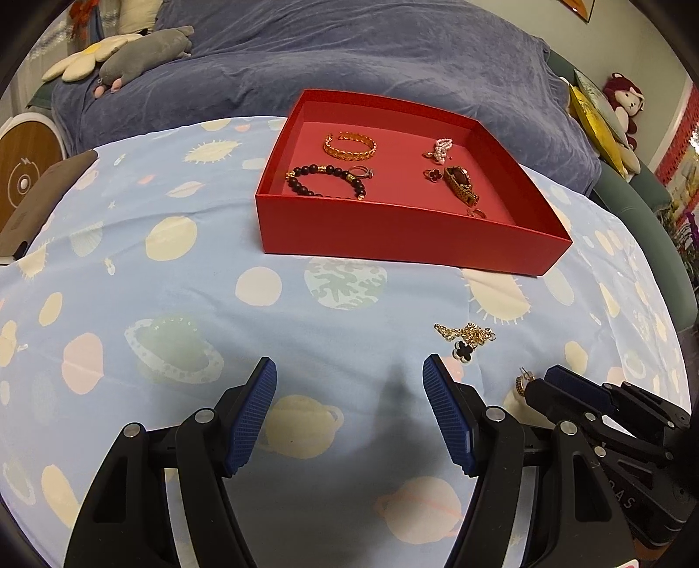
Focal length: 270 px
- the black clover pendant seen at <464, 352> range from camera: 16 centimeters
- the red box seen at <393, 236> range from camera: 17 centimeters
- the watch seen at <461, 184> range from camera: 26 centimeters
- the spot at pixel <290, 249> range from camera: 17 centimeters
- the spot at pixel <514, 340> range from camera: 17 centimeters
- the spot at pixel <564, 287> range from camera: 21 centimeters
